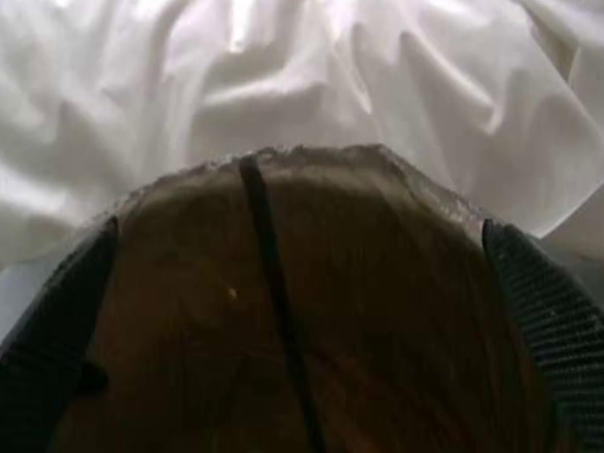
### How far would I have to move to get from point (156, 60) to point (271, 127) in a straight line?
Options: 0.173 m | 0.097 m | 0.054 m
0.097 m

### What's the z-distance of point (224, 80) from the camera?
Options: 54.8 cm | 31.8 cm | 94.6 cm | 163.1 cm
31.8 cm

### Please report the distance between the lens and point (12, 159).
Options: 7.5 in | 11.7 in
11.7 in

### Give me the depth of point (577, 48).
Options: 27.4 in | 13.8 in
13.8 in

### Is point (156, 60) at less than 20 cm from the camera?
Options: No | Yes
No

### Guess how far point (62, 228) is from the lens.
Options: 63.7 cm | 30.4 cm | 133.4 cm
30.4 cm

